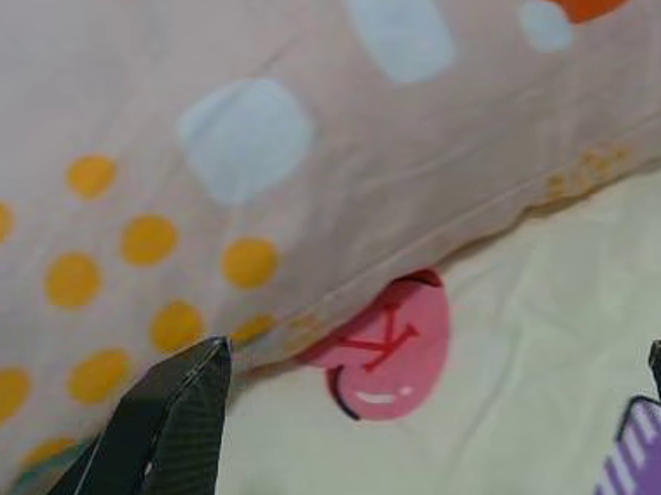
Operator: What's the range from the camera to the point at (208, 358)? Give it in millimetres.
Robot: 104 millimetres
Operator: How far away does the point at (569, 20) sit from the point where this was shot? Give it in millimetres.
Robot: 268 millimetres
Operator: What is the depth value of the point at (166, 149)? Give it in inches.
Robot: 8.0 inches
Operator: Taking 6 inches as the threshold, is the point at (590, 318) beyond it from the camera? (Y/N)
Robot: Y
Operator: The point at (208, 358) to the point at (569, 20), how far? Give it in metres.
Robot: 0.225 metres
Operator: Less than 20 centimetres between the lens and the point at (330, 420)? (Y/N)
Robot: N
